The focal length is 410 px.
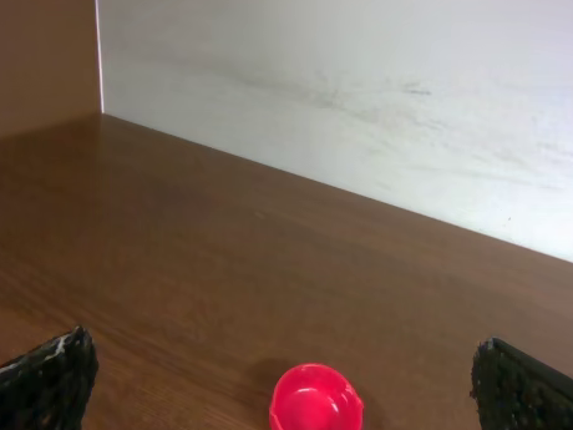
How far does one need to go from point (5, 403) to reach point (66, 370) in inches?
0.66

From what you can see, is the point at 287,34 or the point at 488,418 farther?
the point at 287,34

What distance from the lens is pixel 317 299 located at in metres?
0.392

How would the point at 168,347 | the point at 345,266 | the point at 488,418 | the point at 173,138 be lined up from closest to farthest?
the point at 488,418 < the point at 168,347 < the point at 345,266 < the point at 173,138

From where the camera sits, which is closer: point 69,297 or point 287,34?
point 69,297

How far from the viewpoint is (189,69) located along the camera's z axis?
64.7 cm

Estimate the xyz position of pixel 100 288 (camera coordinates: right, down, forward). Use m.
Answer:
(-0.161, 0.063, 0.350)

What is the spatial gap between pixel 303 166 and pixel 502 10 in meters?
0.335

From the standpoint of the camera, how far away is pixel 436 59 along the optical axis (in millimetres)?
528

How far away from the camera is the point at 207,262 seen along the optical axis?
0.410 metres

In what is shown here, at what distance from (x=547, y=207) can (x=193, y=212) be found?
478 millimetres

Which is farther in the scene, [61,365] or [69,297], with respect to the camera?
[69,297]

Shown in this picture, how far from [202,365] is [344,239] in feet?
0.839

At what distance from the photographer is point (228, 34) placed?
0.605 m

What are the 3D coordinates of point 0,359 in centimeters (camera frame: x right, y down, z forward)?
(-19.4, 9.8, 27.4)

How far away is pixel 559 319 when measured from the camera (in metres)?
0.440

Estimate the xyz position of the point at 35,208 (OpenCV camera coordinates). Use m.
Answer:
(-0.268, -0.007, 0.433)

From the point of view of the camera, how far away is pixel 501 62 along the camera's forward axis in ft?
1.656

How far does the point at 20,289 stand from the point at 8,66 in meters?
0.383

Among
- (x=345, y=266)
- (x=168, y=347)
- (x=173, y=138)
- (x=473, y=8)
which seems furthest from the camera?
(x=173, y=138)

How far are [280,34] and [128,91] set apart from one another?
29.2cm

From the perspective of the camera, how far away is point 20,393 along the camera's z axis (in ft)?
0.228

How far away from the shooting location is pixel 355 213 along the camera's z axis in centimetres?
57.3
